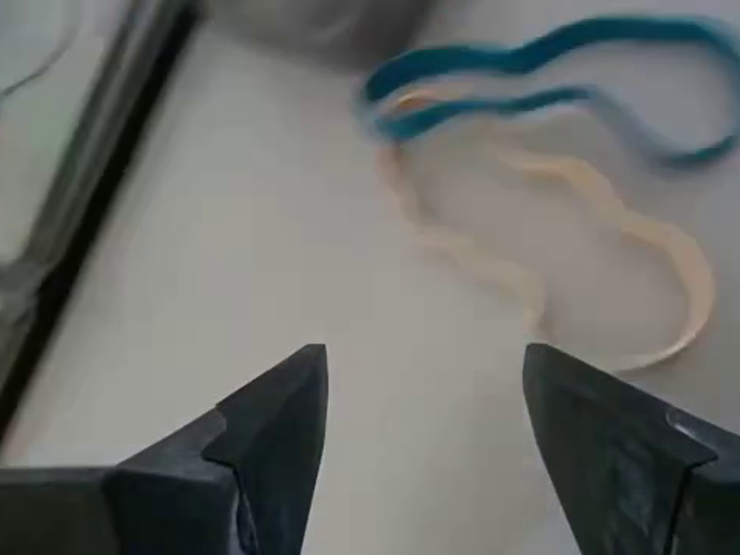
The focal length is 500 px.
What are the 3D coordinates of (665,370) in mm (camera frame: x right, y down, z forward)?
(108, 34, 179)

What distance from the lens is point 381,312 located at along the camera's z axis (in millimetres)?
224

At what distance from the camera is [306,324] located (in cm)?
23.7

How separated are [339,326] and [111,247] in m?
0.156

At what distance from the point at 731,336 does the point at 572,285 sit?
0.056 meters

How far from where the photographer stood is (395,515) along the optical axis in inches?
8.19

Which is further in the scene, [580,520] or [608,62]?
[608,62]

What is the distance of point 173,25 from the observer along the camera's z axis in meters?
0.286

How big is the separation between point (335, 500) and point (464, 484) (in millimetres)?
59

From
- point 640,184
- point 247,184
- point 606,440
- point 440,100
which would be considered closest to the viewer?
point 606,440

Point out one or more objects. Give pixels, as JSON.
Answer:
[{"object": "thin tan rubber band", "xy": [583, 253]}, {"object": "thin blue rubber band", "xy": [558, 77]}]

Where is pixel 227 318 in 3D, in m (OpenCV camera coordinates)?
(-0.073, 0.021, 0.255)

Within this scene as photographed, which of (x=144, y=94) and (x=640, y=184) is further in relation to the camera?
(x=144, y=94)

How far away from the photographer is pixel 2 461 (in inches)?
11.75

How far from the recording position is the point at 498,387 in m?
0.200

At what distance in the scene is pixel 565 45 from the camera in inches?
8.26

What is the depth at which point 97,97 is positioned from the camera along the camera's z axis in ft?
0.977
